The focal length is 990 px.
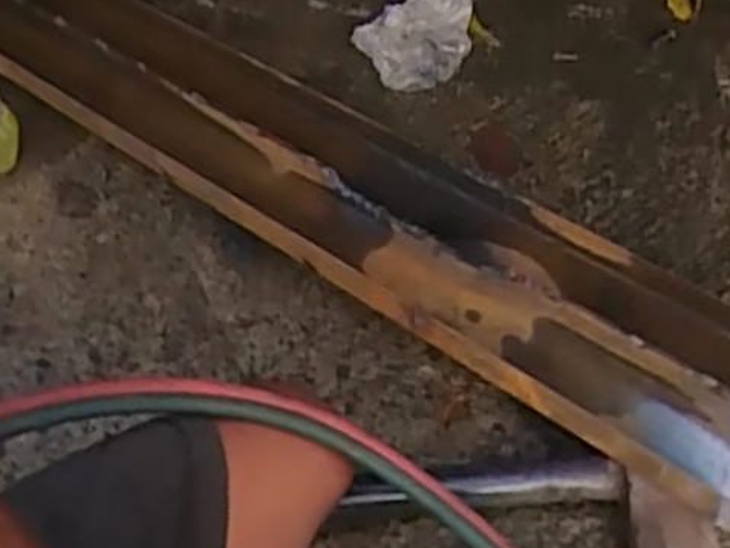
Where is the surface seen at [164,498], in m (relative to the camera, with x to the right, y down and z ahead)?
(-0.121, 0.134, 0.616)

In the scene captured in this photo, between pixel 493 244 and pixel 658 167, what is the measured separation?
200 millimetres

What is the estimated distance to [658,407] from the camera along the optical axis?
2.433ft

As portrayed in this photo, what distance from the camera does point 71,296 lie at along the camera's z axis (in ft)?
2.991

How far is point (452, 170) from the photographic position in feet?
2.838

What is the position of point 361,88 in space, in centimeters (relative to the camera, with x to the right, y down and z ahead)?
(-0.3, -19.6, 102.4)

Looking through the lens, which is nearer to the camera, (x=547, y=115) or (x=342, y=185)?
(x=342, y=185)

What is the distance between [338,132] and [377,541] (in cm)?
36.7

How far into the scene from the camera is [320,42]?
1038 mm

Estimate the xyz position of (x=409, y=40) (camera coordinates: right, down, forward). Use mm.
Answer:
(47, -247, 1024)

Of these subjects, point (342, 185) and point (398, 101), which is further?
point (398, 101)

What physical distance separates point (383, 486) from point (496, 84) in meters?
0.464

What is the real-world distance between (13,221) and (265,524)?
1.549 feet

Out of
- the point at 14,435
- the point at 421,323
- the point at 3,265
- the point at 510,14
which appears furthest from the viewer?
the point at 510,14

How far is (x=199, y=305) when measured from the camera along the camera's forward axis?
0.905 metres

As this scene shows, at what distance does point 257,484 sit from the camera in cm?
65.0

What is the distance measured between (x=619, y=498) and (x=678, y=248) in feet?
0.842

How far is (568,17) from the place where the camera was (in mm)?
1049

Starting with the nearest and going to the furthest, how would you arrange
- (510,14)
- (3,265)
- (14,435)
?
(14,435) < (3,265) < (510,14)

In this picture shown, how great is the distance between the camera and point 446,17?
1.034 metres

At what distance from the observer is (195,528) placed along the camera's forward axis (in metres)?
0.611

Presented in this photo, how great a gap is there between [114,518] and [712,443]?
41.5cm
